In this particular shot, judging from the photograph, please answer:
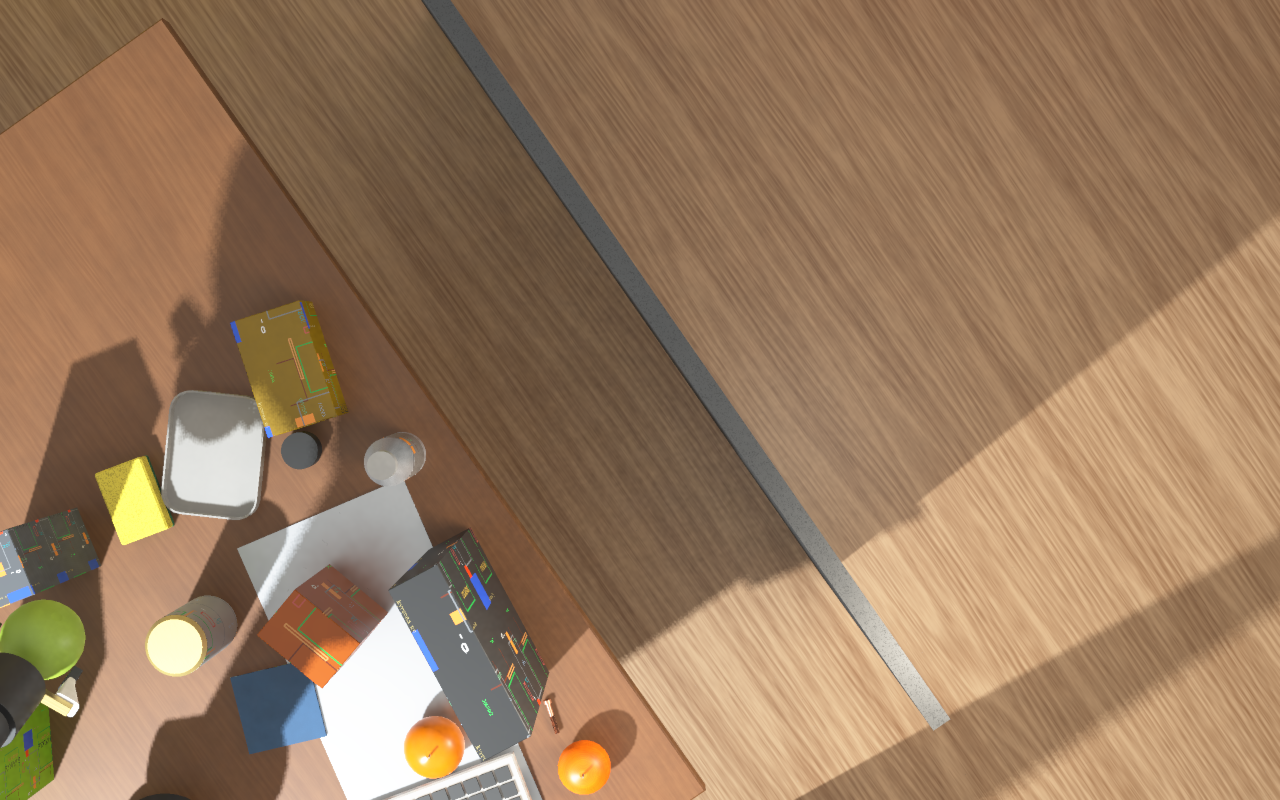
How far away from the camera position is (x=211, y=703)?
165.8cm

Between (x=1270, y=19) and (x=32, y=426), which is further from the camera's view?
(x=1270, y=19)

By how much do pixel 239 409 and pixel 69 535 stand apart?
228 millimetres

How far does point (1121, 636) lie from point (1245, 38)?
3.151 ft

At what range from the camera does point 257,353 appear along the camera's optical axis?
157.6cm

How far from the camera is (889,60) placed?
2.275m

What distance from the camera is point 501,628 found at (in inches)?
59.76

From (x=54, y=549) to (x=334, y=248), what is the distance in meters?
0.853

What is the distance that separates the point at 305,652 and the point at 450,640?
0.635 feet

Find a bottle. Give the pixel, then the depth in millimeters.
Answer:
[394,458], 1512 millimeters

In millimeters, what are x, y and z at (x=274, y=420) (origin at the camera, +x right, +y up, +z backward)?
(-398, -22, -1580)

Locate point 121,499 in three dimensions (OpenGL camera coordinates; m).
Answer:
(-0.579, -0.111, -1.621)

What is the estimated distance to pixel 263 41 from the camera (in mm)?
2278

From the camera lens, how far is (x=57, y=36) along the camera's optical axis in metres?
2.279

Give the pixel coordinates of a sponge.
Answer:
(134, 499)

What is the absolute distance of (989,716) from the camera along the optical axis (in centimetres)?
232.2

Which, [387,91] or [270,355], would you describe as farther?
[387,91]

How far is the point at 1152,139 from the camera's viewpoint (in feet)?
7.476
